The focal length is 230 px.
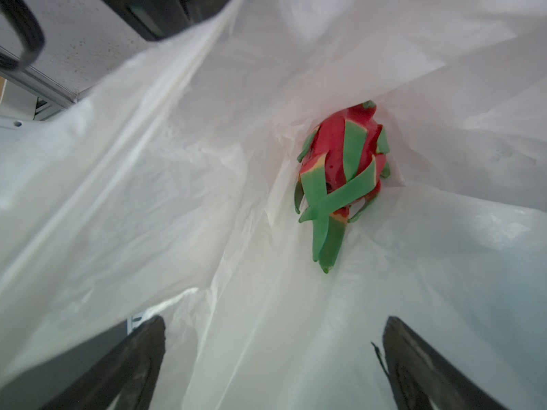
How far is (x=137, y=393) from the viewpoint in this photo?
3.19 inches

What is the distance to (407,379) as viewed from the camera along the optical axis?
82 mm

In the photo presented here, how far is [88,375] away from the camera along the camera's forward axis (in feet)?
0.213

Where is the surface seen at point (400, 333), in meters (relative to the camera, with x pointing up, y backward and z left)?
(-0.043, -0.083, -0.046)

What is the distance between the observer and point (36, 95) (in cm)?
53.2

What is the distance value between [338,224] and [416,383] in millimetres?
156

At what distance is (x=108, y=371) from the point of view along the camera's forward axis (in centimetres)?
6.6

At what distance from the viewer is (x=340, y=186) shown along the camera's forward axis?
0.217 meters

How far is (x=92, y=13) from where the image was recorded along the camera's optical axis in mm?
402

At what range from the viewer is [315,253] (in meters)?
0.232

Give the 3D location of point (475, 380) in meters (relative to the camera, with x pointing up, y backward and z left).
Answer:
(-0.148, -0.209, -0.182)

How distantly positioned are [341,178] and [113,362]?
0.197 meters

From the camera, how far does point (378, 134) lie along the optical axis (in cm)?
22.0

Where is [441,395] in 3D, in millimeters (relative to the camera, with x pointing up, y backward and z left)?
(-49, -64, -46)

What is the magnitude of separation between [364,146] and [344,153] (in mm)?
21

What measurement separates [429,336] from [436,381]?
20.9 cm
